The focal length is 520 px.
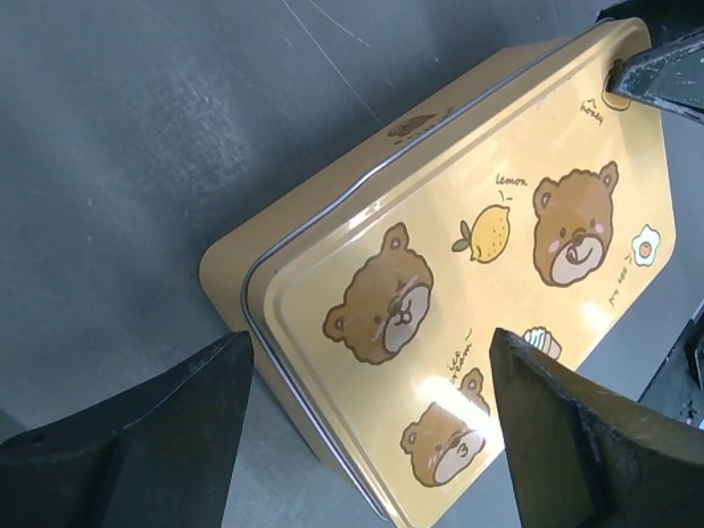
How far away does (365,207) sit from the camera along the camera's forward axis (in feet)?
0.477

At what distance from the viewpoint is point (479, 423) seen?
0.184m

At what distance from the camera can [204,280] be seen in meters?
0.166

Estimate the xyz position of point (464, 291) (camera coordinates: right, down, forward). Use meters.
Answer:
(0.037, 0.009, 0.170)

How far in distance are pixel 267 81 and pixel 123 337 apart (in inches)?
3.80

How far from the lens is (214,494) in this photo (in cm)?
11.5

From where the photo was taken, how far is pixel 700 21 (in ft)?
0.679

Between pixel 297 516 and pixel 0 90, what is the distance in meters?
0.183

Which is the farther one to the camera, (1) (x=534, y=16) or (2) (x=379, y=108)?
(1) (x=534, y=16)

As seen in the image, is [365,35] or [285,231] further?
[365,35]

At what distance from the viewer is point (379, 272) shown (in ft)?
0.491

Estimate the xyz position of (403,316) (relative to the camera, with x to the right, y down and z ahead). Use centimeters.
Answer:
(1.6, 1.6, 15.7)

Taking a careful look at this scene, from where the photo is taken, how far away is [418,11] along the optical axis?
0.212m

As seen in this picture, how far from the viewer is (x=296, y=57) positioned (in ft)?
0.601

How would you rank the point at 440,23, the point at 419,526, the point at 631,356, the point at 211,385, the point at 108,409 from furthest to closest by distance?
the point at 631,356
the point at 440,23
the point at 419,526
the point at 211,385
the point at 108,409

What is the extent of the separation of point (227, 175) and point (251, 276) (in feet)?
0.167

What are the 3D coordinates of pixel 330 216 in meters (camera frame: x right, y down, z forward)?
(-0.006, -0.013, 0.148)

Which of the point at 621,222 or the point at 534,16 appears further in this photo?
the point at 534,16

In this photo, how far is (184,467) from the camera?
3.88 inches

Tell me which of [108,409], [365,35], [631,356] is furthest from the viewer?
[631,356]

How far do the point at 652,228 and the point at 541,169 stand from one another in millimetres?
85

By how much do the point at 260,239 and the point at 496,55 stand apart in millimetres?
152

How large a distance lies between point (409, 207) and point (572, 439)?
0.083 m
